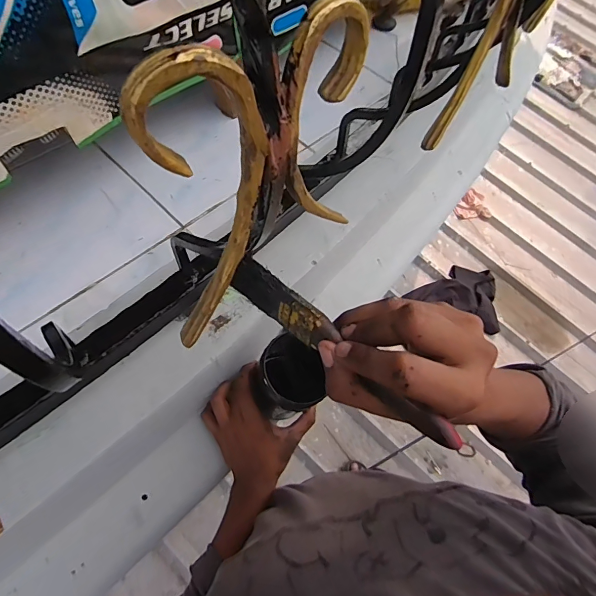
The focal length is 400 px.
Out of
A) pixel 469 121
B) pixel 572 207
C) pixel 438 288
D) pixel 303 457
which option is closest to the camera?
pixel 469 121

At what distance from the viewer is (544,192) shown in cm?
228.5

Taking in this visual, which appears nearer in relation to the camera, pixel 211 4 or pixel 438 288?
pixel 211 4

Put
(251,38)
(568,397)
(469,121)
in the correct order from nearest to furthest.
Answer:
(251,38), (568,397), (469,121)

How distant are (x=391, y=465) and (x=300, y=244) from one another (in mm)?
1262

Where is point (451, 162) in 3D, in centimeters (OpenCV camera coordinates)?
(31.2, -27.7, 81.7)

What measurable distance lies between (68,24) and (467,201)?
1992 mm

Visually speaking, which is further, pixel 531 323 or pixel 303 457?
pixel 531 323

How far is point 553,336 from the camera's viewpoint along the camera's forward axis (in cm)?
183.7

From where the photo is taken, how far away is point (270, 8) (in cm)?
69.3

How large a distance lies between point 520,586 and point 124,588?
133.8 cm

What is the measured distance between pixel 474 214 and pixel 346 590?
6.937ft

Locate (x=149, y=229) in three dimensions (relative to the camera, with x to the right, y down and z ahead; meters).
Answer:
(-0.253, -0.117, 0.682)

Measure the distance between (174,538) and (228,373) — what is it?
42.77 inches

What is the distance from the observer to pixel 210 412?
51.1 cm

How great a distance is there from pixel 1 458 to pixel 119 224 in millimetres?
406

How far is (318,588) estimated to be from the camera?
0.258m

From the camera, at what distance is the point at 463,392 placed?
0.664 ft

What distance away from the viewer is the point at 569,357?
1786mm

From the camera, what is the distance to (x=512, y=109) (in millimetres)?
978

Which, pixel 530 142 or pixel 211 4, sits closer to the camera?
pixel 211 4

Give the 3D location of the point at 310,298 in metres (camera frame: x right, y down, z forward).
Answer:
(0.020, 0.000, 0.634)

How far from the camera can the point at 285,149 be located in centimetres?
18.4
